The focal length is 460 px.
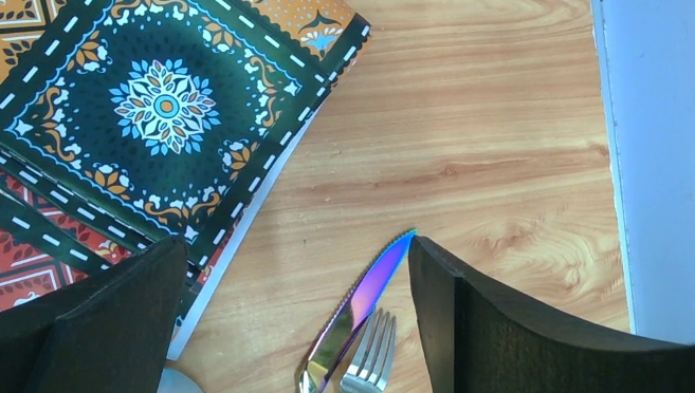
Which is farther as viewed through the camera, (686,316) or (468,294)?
(686,316)

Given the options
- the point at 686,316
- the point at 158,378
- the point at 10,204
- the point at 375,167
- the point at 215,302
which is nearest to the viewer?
the point at 158,378

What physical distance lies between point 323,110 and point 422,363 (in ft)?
0.578

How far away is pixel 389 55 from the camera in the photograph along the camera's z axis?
294 millimetres

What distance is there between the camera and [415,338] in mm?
301

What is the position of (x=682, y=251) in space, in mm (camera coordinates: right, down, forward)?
(274, 45, 392)

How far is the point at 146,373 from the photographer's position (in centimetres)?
11.3

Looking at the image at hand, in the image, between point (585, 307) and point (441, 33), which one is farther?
point (585, 307)

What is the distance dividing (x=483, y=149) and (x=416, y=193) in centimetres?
6.2

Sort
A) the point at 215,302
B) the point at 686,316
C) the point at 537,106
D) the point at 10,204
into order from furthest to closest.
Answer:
1. the point at 686,316
2. the point at 537,106
3. the point at 215,302
4. the point at 10,204

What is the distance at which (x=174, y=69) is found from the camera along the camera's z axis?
8.71 inches

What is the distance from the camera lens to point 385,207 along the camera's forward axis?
0.293 meters

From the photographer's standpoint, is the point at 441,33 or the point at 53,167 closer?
the point at 53,167

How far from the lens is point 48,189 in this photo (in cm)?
20.1

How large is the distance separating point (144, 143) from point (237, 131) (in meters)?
0.047

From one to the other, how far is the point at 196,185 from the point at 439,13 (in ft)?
0.654

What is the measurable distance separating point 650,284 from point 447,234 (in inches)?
9.09

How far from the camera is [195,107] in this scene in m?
0.225

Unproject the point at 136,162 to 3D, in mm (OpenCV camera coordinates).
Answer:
(-103, -17, 214)

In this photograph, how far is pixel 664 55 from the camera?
37.7 centimetres

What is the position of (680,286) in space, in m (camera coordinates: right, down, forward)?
(0.276, 0.075, 0.398)

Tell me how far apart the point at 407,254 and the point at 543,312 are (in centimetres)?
21.1

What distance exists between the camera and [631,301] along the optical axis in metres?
0.377
